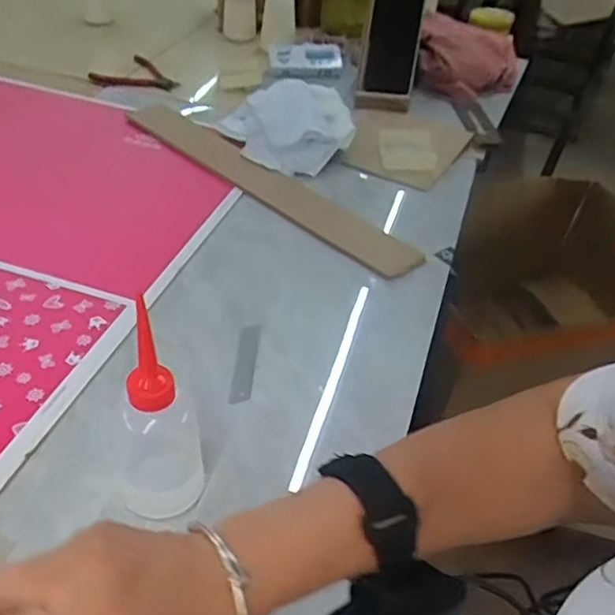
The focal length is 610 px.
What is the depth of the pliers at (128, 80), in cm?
103.0
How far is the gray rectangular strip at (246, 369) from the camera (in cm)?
56.2
